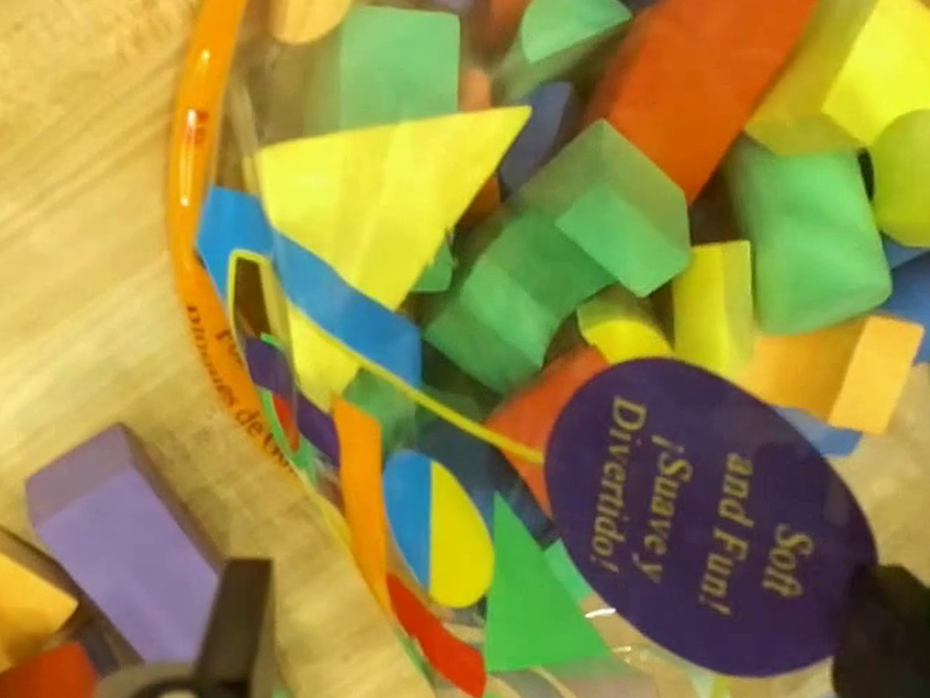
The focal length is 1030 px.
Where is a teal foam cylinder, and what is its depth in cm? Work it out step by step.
Pixel: (798, 193)
Edges: (791, 156), (831, 323)
Size in the image = √((831 − 791)² + (323 − 156)²) = 172 px
Physical size ≈ 5.2 cm
Depth = focal length × physical size ÷ size in the image = 1030 × 5.2 ÷ 172 = 31.1 cm
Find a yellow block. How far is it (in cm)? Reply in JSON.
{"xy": [885, 87], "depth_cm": 27.2}
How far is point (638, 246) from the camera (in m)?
0.288
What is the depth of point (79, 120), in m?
0.312
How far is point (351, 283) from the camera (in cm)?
25.2
